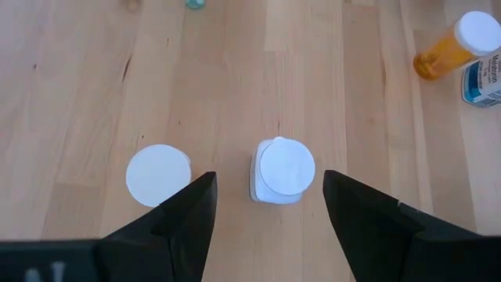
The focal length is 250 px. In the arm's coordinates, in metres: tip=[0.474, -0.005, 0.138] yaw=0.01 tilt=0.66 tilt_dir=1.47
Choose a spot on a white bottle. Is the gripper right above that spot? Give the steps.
White bottle: at (282, 172)
Spot straight below the gripper: (254, 196)
Gap right in the image ~ 0.017 m
Gap up in the image ~ 0.015 m
Image right, in the arm's axes = (cos(yaw), sin(yaw)) = (cos(0.01), sin(0.01)) = (1.000, 0.010)
Image up, in the arm's axes = (-sin(yaw), cos(yaw)) = (-0.010, 1.000)
Move = gap right * image right + gap up * image up = 0.017 * (1.000, 0.010) + 0.015 * (-0.010, 1.000) = (0.017, 0.015) m
New position = tip + move = (0.474, -0.005) + (0.017, 0.015) = (0.491, 0.010) m
Distance to move = sqrt(0.017**2 + 0.015**2) = 0.023 m
Lined up (within 0.02 m)? 0.023 >= 0.02, so no
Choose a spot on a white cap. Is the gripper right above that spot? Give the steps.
White cap: at (157, 175)
Spot straight below the gripper: (254, 196)
Gap right in the image ~ -0.071 m
Gap up in the image ~ 0.013 m
Image right, in the arm's axes = (cos(yaw), sin(yaw)) = (cos(0.01), sin(0.01)) = (1.000, 0.010)
Image up, in the arm's axes = (-sin(yaw), cos(yaw)) = (-0.010, 1.000)
Move = gap right * image right + gap up * image up = -0.071 * (1.000, 0.010) + 0.013 * (-0.010, 1.000) = (-0.071, 0.012) m
New position = tip + move = (0.474, -0.005) + (-0.071, 0.012) = (0.403, 0.007) m
Distance to move = sqrt((-0.071)**2 + 0.012**2) = 0.072 m
Lined up (within 0.02 m)? 0.072 >= 0.02, so no
